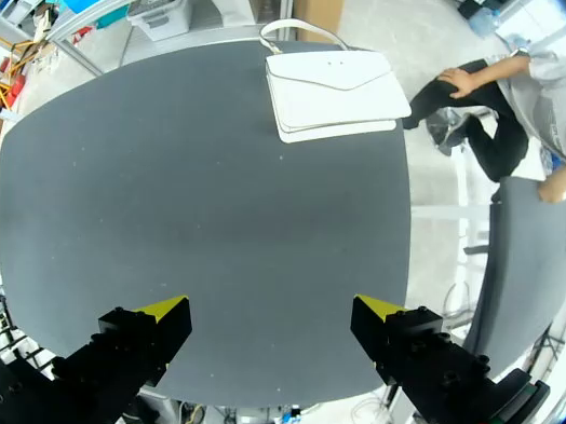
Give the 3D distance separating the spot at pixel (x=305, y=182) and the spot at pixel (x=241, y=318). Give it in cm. 23.1
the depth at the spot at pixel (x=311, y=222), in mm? 331
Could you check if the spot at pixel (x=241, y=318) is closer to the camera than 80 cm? yes
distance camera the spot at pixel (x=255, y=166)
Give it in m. 0.327
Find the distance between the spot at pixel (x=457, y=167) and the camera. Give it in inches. 44.4
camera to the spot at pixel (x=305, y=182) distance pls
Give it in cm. 33.1
